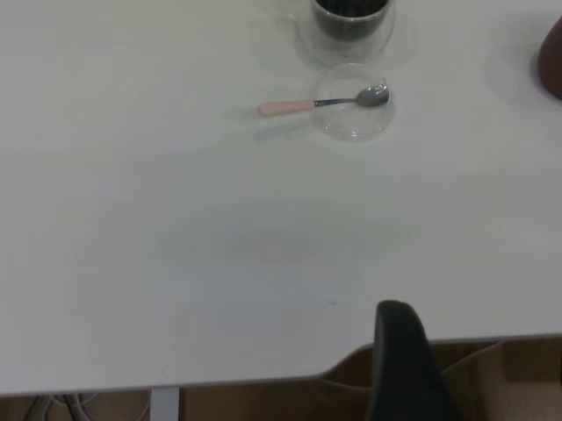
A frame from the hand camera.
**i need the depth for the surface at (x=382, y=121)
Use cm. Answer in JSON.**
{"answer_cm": 55.1}

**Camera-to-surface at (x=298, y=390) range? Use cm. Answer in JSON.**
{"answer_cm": 112.7}

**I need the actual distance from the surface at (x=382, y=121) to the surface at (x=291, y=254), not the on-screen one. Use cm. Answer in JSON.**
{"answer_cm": 17.3}

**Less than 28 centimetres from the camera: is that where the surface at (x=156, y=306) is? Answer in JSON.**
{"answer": false}

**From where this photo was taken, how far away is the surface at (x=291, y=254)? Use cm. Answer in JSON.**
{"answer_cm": 49.1}

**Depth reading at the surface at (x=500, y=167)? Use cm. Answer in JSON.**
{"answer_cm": 52.9}

